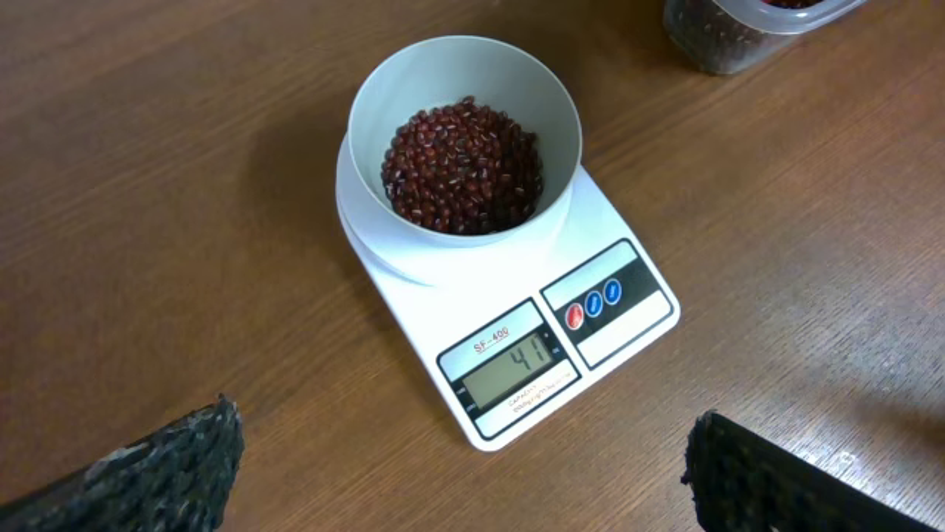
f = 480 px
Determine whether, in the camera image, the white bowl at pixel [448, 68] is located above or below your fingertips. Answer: The white bowl at pixel [448, 68] appears above the fingertips in the camera image.
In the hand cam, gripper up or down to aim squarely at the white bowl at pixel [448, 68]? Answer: Aiming the end effector at the white bowl requires, in the camera image, a move up.
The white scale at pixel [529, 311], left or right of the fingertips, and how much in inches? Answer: The lateral move that lines the hand up with the white scale is 1.3 inches right.
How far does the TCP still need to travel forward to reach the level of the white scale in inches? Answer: In the gripper's forward direction, the gap from the tips to the white scale measures 6.8 inches.
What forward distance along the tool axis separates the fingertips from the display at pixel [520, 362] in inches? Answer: Counting only the direction the gripper points, the display at pixel [520, 362] is ahead of the jaw tips by 6.1 inches.
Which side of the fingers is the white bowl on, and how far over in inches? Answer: The TCP must translate sideways to align with the white bowl, by 0.6 inches left.
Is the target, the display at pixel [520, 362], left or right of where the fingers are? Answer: The side of the gripper that the display at pixel [520, 362] is on is the right.
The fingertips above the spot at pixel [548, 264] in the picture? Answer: No.
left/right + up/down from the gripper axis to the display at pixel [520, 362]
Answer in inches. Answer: Aligning the claw with the display at pixel [520, 362] in the gripper's own frame takes 1.1 inches right and 3.9 inches down.
